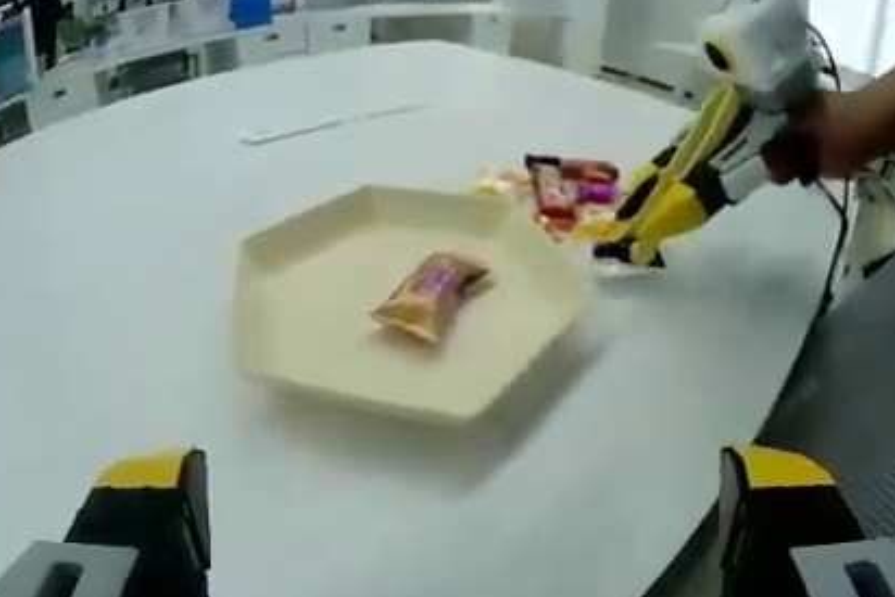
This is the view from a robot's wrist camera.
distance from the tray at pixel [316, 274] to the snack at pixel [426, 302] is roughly 9 centimetres
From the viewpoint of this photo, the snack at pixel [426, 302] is 25 centimetres away.
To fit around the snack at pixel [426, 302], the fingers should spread 4 centimetres.
